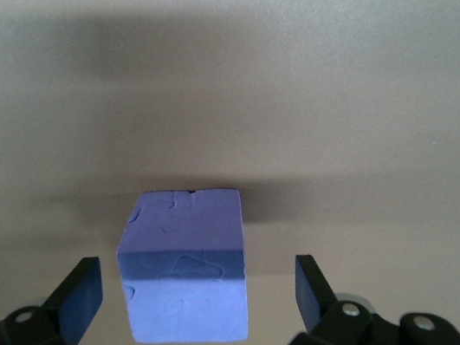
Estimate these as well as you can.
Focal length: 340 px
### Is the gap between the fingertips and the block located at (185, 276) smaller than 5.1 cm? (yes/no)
Yes

